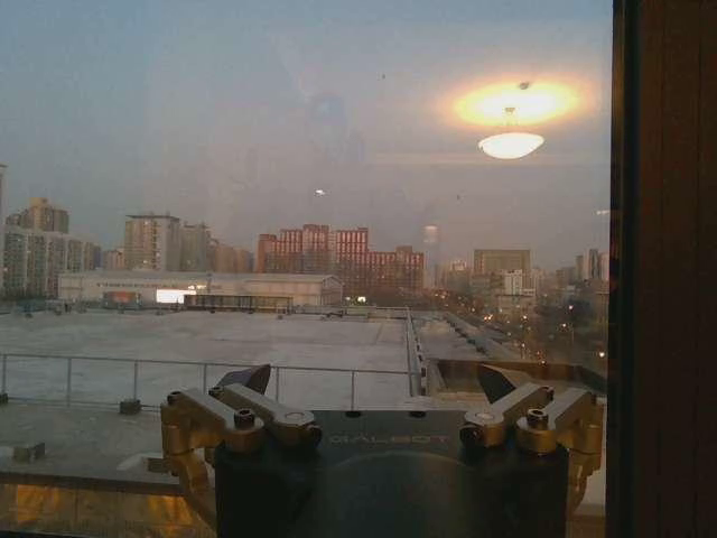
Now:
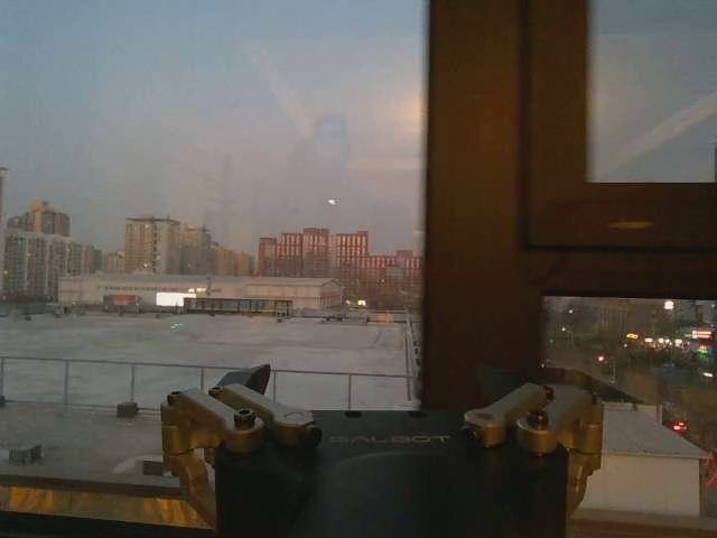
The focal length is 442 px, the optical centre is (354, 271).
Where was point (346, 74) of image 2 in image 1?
[347, 67]
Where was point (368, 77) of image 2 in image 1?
[369, 71]
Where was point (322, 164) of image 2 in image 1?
[322, 158]
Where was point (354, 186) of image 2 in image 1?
[355, 181]
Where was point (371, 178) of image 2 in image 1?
[372, 173]
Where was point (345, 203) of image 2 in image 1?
[346, 198]
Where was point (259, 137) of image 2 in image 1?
[258, 131]
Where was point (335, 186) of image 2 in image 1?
[336, 181]
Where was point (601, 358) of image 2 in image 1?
[601, 353]
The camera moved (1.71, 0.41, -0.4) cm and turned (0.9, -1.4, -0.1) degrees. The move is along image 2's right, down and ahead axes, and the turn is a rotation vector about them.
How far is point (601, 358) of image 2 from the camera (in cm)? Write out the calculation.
Match in image 1: (601, 353)
Lens distortion: small
Without the rotation = (601, 353) rotated by (-0.9, 1.4, 0.1) degrees = (616, 362)
Parallax in x = 616 - 601 = 15 px
Pixels from centre = 616 - 354 = 262 px
Depth = (focal length * move right - pixels from centre * move ahead) / parallax = (442 * 1.71 - 262 * (-0.4)) / 15 = (755.82 - (-104.8)) / 15 = 860.62 / 15 = 57.4 cm
